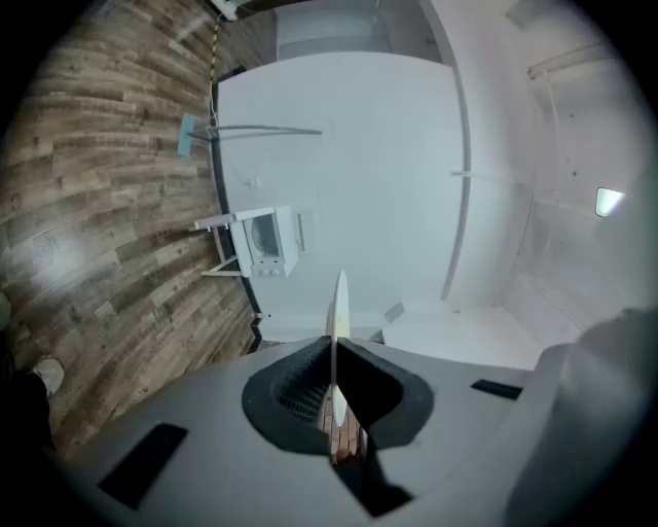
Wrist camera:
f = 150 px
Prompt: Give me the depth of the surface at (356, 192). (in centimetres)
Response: About 106.2 centimetres

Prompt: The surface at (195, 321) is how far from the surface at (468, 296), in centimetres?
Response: About 247.6 centimetres

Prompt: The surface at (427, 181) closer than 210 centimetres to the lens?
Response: Yes

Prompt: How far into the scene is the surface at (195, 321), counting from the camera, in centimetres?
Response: About 85.1 centimetres

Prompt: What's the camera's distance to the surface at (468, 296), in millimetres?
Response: About 1320 millimetres

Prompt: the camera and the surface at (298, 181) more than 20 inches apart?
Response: Yes

